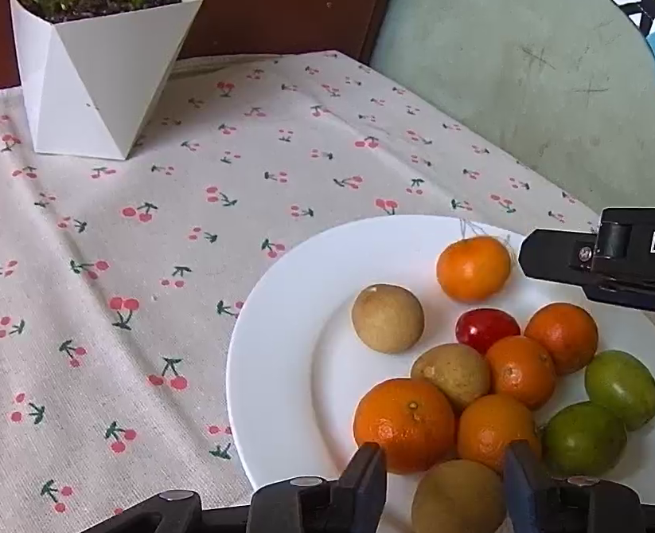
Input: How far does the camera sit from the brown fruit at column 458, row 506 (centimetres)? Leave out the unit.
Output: 15.9
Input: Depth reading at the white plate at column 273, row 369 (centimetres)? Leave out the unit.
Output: 20.4
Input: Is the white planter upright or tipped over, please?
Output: It is upright.
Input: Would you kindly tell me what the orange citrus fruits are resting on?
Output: The orange citrus fruits are resting on a white plate.
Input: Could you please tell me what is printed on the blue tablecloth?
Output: The tablecloth is actually off-white rather than blue, and it is printed with small red cherries.
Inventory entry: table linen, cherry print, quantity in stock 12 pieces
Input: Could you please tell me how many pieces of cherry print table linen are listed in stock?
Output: The inventory lists 12 pieces of cherry print table linen in stock.
